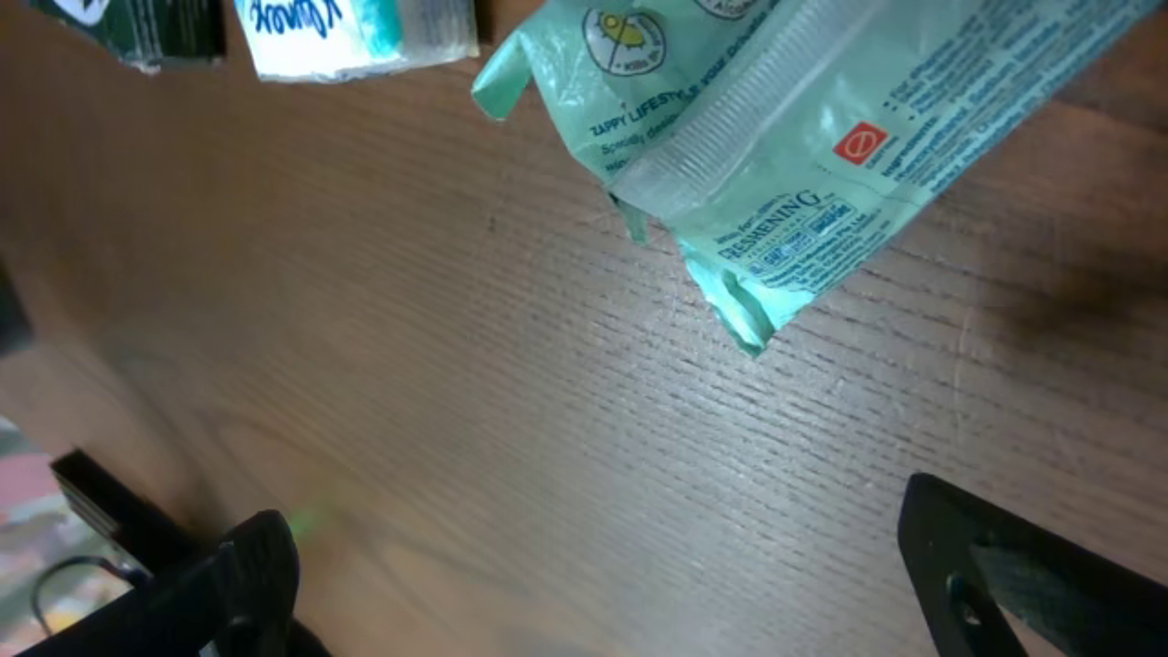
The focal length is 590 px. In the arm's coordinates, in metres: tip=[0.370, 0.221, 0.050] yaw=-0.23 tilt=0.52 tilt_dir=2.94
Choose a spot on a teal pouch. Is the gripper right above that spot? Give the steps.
Teal pouch: pixel (772, 121)
Where the gripper would land: (707, 376)
Offset right in the picture ≈ 0.018 m
Offset up in the picture ≈ 0.064 m
Picture right, in the arm's axes = (cos(yaw), sin(yaw)) = (cos(-0.23), sin(-0.23)) = (0.974, -0.228)
Picture up, in the arm's axes = (-sin(yaw), cos(yaw)) = (0.228, 0.974)
Move = offset right × picture right + offset up × picture up = 0.018 × (0.974, -0.228) + 0.064 × (0.228, 0.974) = (0.032, 0.058) m
Target = tip + move = (0.370, 0.221) + (0.032, 0.058) = (0.402, 0.279) m
Distance to move = √(0.032² + 0.058²) = 0.066 m
Lined up (within 0.02 m)? 0.066 ≥ 0.02, so no
